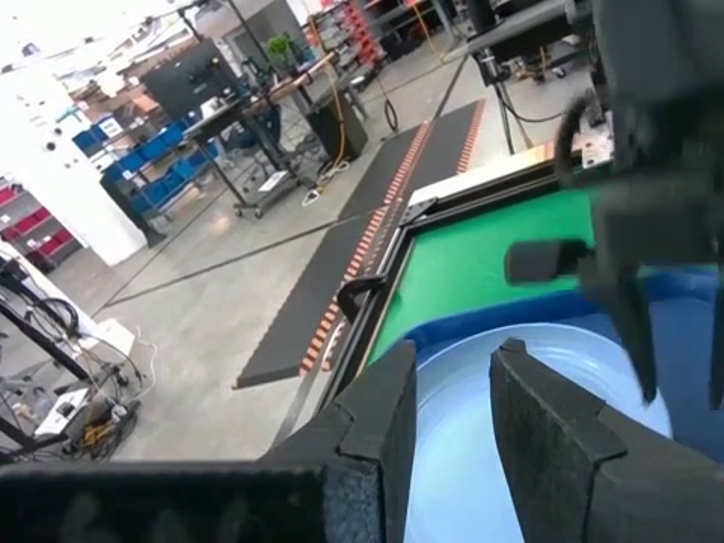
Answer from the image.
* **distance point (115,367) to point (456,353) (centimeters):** 326
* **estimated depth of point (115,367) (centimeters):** 323
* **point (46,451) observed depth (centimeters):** 287
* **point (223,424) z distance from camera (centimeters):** 234
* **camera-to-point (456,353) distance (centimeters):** 46
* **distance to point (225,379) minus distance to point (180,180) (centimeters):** -320
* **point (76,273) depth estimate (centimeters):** 624
